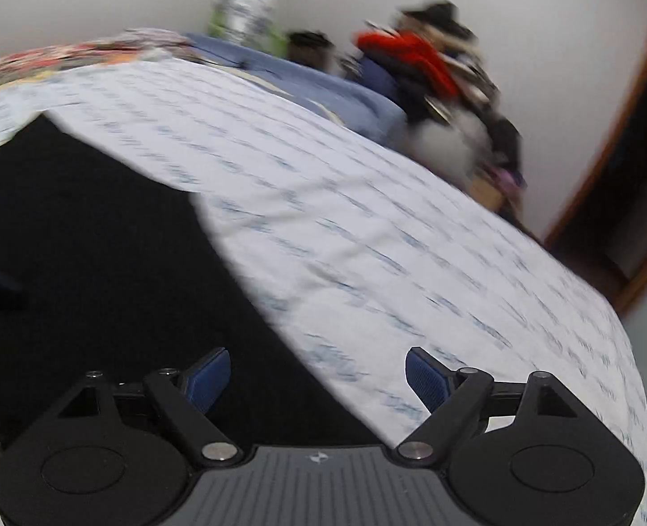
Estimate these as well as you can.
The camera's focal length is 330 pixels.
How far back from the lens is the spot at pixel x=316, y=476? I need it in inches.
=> 1.9 inches
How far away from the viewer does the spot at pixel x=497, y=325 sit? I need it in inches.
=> 11.9 inches
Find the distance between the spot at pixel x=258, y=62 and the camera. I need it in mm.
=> 1213 millimetres
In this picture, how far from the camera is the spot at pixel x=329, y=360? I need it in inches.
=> 8.5 inches
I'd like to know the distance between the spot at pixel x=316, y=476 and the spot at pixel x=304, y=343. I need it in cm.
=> 17.5 centimetres
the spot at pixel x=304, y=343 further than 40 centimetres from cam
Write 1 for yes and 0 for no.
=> 0
